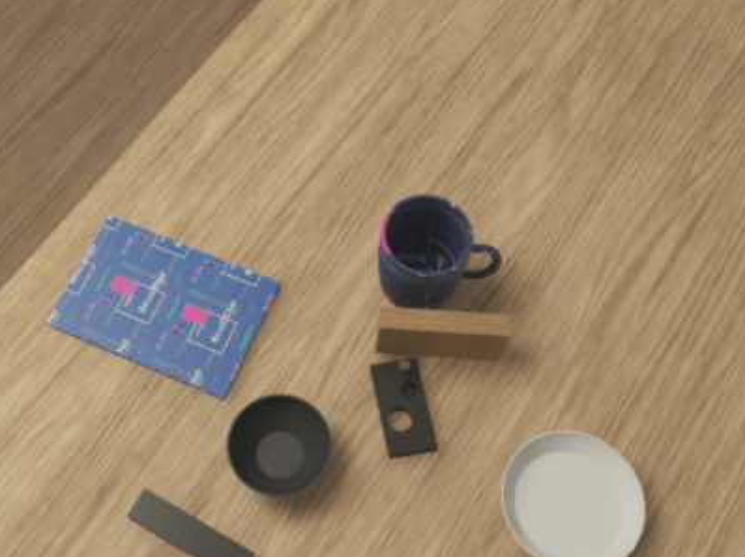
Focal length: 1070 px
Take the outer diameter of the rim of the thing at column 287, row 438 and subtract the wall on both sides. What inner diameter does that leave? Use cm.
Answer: 10.1
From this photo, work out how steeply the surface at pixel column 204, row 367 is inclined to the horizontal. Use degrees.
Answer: 0
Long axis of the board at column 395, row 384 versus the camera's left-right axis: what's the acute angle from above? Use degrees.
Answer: 78
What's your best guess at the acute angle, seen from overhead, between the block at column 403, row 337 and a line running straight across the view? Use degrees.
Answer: 2
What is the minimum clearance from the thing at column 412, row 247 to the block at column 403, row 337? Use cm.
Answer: 2.0
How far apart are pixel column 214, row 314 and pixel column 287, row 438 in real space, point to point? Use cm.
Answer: 15.8
